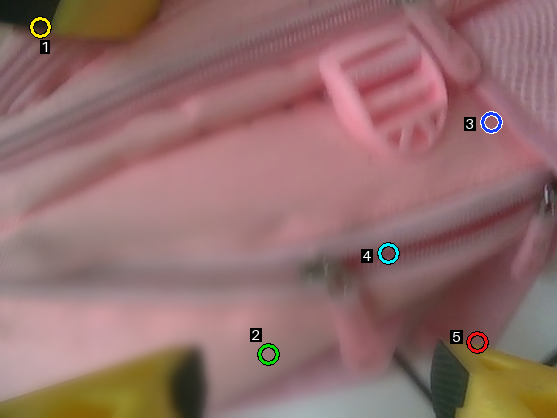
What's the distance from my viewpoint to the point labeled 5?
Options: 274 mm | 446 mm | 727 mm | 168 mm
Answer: 168 mm
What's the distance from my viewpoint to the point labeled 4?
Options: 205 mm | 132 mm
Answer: 132 mm
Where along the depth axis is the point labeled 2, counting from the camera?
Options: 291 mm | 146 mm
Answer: 146 mm
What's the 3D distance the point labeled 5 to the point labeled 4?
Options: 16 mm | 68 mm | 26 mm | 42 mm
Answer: 68 mm
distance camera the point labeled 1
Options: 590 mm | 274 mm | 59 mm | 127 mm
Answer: 127 mm
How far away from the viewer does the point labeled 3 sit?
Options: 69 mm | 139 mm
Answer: 139 mm
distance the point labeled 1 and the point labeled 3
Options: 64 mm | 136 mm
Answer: 136 mm
